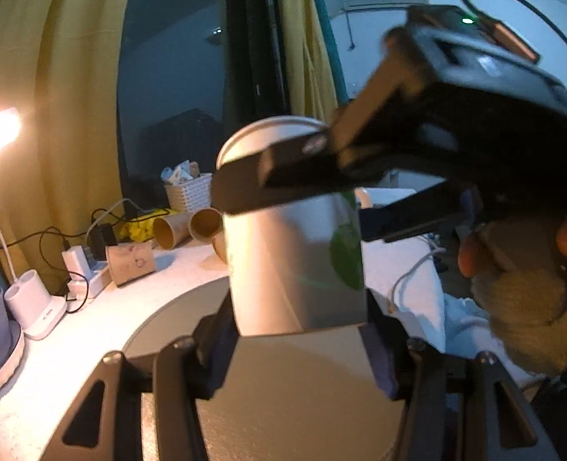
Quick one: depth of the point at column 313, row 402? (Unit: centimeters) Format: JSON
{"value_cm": 17}

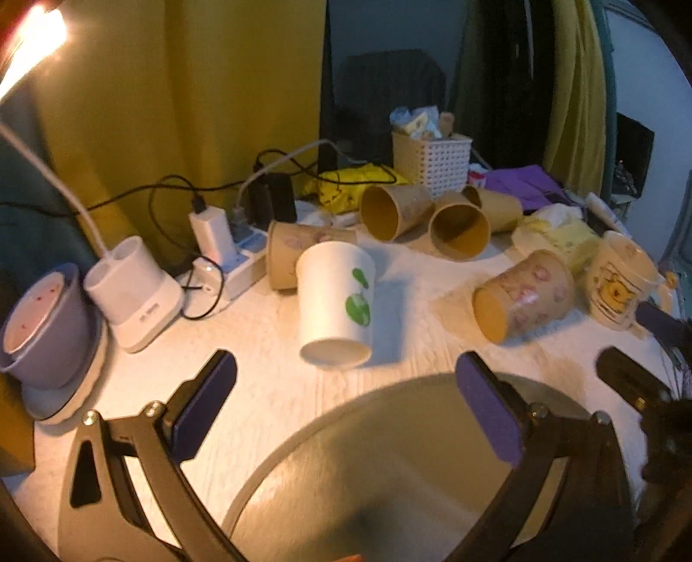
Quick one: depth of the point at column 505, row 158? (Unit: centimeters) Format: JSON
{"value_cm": 79}

